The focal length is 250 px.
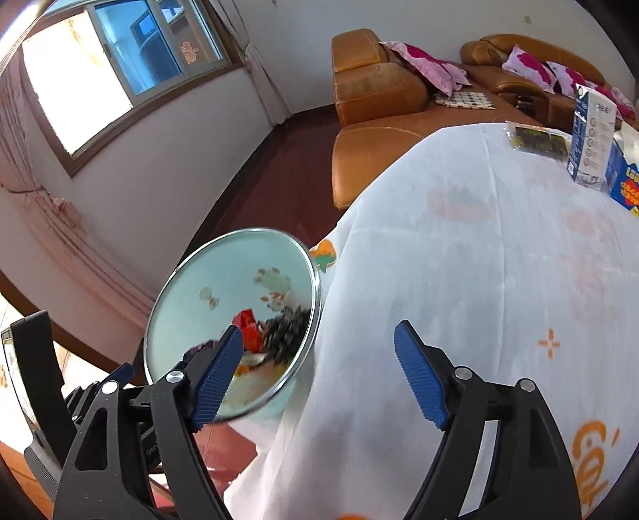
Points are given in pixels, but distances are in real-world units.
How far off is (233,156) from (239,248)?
1.66 metres

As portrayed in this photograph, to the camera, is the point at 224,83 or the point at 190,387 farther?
the point at 224,83

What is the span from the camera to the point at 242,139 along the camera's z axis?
1.77 m

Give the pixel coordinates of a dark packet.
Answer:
[535,140]

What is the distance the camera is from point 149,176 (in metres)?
1.01

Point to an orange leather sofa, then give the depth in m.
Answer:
(380, 116), 0.942 m

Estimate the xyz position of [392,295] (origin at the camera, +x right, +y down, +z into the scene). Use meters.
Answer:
(0.052, 0.022, 0.163)

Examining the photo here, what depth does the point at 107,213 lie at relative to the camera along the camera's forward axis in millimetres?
793

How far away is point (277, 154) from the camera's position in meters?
2.04

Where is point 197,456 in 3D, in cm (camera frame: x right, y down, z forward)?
(-3.0, 4.9, 4.2)

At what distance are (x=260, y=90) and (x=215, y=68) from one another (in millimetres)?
543

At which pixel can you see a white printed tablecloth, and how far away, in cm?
(459, 260), 16.5 cm

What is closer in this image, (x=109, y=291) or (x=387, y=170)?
(x=387, y=170)

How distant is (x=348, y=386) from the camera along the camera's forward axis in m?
0.13

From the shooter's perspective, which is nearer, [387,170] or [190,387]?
[190,387]

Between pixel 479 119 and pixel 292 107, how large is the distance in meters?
2.04

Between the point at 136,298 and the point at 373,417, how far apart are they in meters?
1.04

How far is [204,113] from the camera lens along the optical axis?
134.5 centimetres

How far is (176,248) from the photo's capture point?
1209mm

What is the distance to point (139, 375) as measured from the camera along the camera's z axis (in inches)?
33.66
